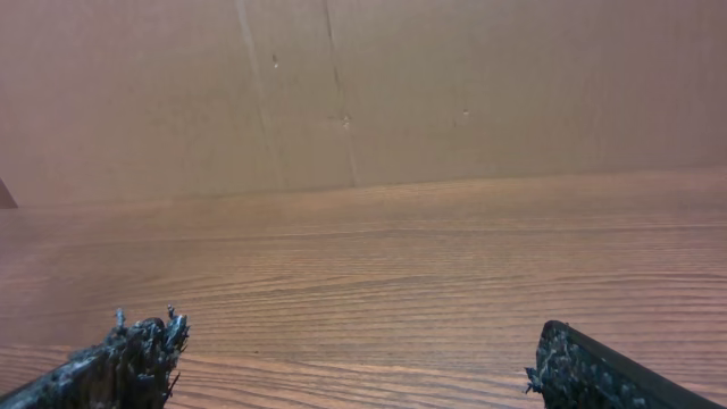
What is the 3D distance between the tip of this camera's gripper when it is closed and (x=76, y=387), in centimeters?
5.8

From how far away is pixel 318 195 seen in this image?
642 mm

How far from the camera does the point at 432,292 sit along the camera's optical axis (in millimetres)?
376

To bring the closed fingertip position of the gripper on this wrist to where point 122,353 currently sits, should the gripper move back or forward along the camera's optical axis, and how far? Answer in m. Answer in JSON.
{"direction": "back", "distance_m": 0.022}

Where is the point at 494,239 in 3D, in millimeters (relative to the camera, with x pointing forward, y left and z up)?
(444, -162, -44)

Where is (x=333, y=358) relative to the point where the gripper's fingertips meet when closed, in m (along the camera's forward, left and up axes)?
(0.226, 0.023, -0.101)

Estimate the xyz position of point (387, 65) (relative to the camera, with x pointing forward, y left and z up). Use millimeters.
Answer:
(562, -42, 209)

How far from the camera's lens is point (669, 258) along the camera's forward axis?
1.202 ft

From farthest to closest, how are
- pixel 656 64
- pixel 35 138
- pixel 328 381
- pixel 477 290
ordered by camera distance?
pixel 35 138 → pixel 656 64 → pixel 477 290 → pixel 328 381

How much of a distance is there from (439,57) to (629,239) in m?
0.342

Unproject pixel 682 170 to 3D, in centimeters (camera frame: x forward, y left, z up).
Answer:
(52.2, -46.0, 4.5)

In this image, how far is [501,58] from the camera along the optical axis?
527mm

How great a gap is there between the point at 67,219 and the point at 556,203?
0.885m

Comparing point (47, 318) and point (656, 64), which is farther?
point (656, 64)

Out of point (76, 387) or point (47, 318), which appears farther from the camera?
point (47, 318)

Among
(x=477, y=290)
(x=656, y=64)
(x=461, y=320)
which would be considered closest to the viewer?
(x=461, y=320)

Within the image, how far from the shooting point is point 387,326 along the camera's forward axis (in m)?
0.344

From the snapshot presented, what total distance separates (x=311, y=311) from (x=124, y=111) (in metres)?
0.577

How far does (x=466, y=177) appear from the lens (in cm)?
61.1

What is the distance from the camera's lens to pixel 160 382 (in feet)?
0.281

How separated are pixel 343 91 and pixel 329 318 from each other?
1.216 feet

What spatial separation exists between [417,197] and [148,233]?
451mm

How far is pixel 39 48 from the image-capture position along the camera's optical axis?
0.670m

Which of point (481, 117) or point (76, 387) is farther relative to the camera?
point (481, 117)

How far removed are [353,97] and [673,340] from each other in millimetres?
486

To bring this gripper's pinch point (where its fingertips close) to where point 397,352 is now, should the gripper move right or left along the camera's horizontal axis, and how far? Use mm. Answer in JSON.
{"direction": "right", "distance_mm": 32}

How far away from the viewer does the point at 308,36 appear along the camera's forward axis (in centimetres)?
56.7
